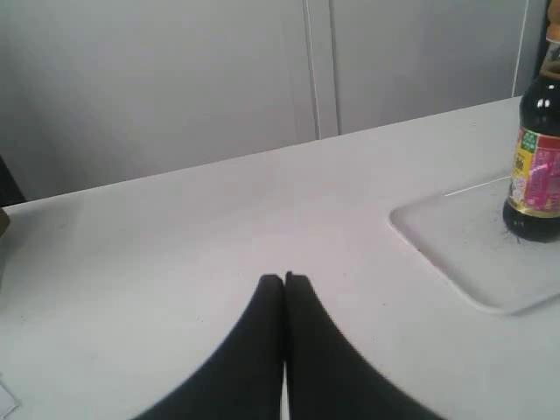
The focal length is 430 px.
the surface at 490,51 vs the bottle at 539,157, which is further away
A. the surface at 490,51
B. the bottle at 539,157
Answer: A. the surface at 490,51
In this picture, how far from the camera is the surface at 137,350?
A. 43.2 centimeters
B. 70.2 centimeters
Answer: A. 43.2 centimeters
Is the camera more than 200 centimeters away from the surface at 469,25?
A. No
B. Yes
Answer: A. No
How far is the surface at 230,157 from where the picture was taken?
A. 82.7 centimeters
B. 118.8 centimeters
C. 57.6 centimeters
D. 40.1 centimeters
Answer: B. 118.8 centimeters
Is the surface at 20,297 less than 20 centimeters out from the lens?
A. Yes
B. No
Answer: B. No
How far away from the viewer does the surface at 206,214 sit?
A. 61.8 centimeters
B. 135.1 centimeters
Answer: A. 61.8 centimeters
